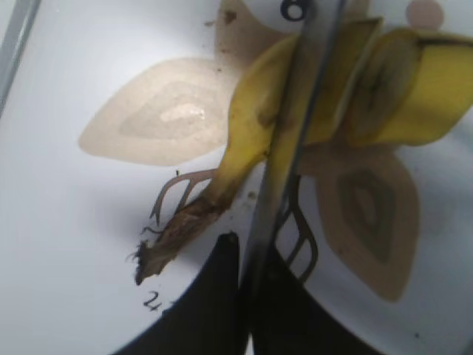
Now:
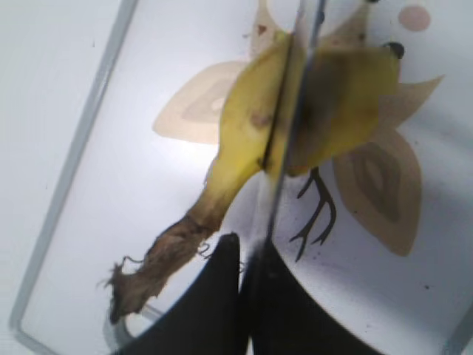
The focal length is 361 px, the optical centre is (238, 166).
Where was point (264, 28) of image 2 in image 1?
[234, 16]
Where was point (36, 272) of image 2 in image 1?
out of view
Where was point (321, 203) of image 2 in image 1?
[300, 240]
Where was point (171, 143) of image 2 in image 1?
[106, 165]
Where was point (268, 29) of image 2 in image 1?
[238, 17]
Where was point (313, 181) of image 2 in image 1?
[292, 214]
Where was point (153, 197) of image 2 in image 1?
[82, 233]
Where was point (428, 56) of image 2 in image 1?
hidden
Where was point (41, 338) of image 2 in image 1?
out of view
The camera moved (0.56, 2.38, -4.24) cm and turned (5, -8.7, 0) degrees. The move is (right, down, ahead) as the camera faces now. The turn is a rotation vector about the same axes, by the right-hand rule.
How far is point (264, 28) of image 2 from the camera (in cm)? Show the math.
In image 1: (234, 16)
Lens distortion: small
Corrected for the turn = (234, 16) rotated by (-5, 8.7, 0) degrees = (288, 51)
Parallax in x = 288 − 264 = 24 px
Pixels from centre = 288 − 238 = 50 px
Depth = (focal length × move right − pixels from centre × move ahead) ÷ parallax = (361 × 0.56 − 50 × (-4.24)) ÷ 24 = (202.16 − (-212)) ÷ 24 = 414.16 ÷ 24 = 17.3 cm
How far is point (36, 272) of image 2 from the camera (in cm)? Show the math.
In image 1: out of view, so can't triangulate
Estimated depth ≈ 21.7 cm
